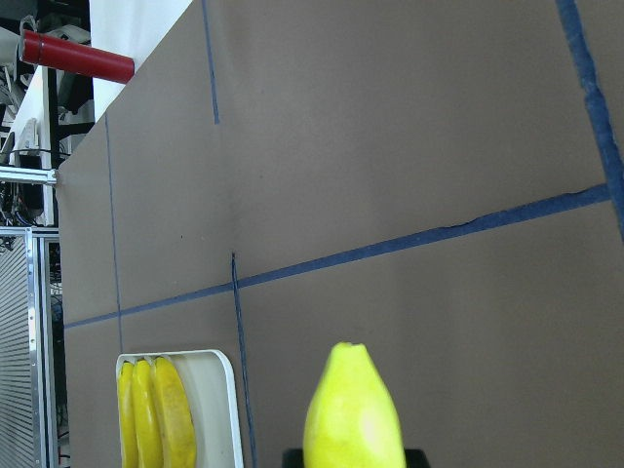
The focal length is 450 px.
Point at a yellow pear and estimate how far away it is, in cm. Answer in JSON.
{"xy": [352, 431], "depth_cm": 12.8}
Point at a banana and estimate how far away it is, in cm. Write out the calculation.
Pixel: (176, 428)
Opposite edges: (158, 414), (189, 410)
Size in pixels = √((189 − 158)² + (414 − 410)²) = 31 px
Physical size ≈ 4.0 cm
Distance from the camera = focal length × physical size ÷ size in pixels = 450 × 4.0 ÷ 31 = 58.1 cm
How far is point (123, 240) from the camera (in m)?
0.81
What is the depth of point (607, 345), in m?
0.25
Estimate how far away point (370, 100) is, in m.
0.38
